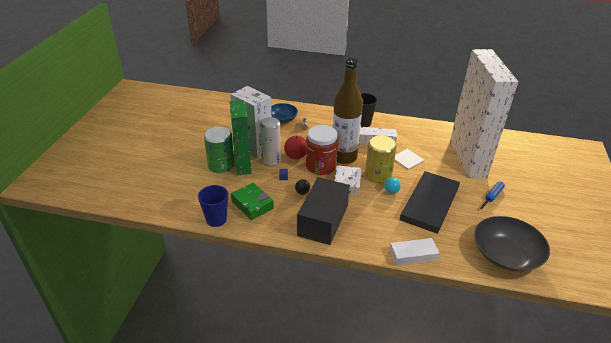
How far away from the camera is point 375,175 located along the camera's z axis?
132.0 cm

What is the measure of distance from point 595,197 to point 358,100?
0.68 m

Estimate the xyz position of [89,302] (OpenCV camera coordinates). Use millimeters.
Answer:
(-773, 470, 1775)

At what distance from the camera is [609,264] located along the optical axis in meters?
1.13

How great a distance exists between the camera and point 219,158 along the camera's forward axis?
4.345 ft

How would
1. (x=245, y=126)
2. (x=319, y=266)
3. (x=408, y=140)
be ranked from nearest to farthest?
(x=245, y=126)
(x=408, y=140)
(x=319, y=266)

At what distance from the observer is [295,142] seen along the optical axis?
1.38 m

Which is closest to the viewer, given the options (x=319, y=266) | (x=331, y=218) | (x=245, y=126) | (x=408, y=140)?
(x=331, y=218)

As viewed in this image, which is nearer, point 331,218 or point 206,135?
point 331,218

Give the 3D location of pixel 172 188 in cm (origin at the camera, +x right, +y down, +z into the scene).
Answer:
(-35.3, 4.4, 131.2)

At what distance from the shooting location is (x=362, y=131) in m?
1.46

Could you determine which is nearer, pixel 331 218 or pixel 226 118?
pixel 331 218

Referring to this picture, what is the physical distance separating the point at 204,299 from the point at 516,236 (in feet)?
4.57

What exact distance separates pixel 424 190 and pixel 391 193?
84 mm

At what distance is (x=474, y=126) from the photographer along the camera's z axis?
1305 millimetres

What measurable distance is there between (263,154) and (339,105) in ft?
0.83

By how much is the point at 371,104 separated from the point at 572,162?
1.955 feet

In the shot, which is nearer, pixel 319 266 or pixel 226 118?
pixel 226 118

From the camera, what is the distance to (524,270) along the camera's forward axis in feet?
3.48

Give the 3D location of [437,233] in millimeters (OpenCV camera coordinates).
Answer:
(318, 150, 1193)

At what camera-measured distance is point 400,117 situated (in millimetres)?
1593

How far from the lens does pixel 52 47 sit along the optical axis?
4.565 feet

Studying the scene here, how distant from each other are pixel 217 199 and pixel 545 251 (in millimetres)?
767
